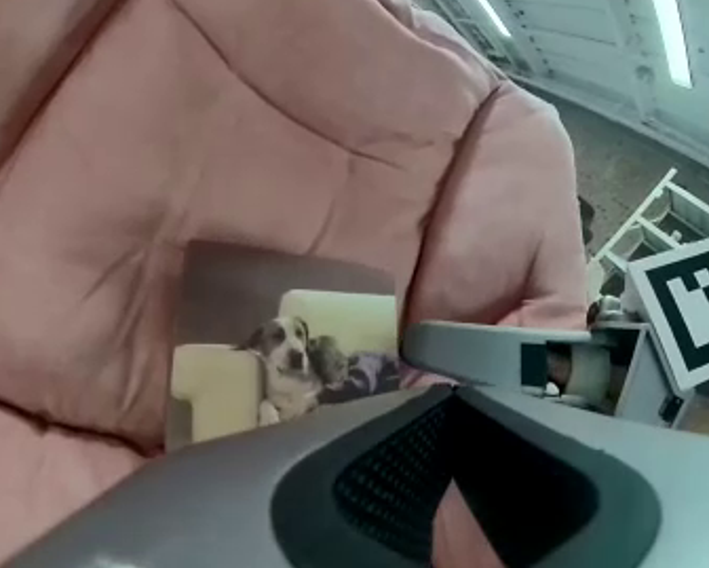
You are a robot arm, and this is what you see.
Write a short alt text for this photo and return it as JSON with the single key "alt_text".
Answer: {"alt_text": "A robot gripper in front of a pink cushioned seat with a picture of a dog resting on it"}
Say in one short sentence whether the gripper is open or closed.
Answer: The gripper looks open, with a gap between its fingers.
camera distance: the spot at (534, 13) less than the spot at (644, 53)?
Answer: no
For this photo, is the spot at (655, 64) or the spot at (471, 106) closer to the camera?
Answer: the spot at (471, 106)
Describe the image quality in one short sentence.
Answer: The image is somewhat soft and low in resolution, with little fine detail.
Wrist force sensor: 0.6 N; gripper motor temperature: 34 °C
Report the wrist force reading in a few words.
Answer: 0.6 N
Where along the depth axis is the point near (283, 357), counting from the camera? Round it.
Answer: 23 cm
